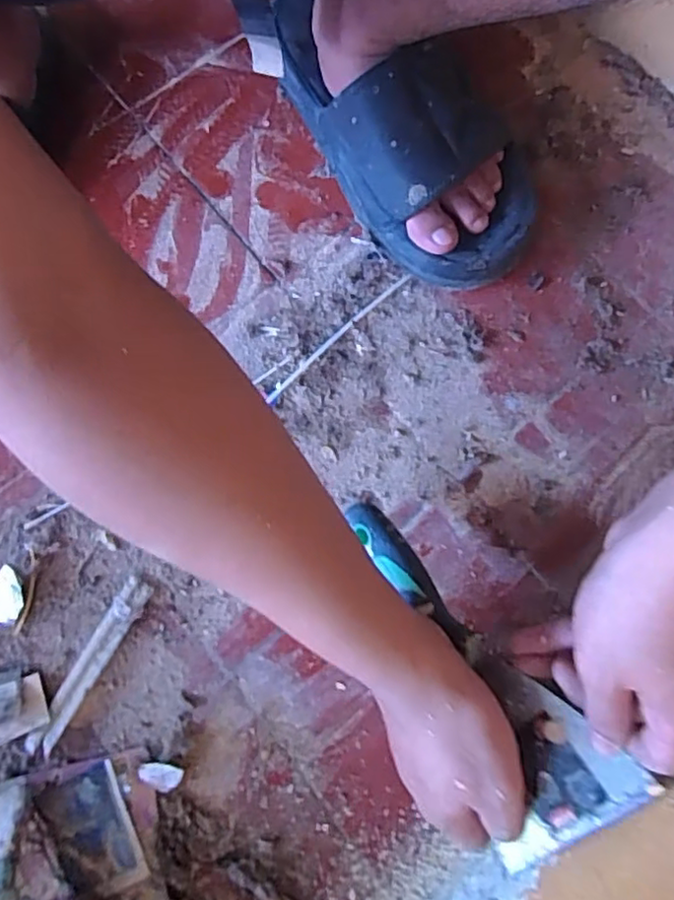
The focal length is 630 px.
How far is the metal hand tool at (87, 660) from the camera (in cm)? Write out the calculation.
Edges: (144, 580), (33, 756)
Actual size across the view ~ 13.6 cm
Size in the image = sqrt((144 - 33)**2 + (756 - 580)**2) = 208 px
Depth = focal length * actual size / size in the image = 630 * 13.6 / 208 = 41.2 cm
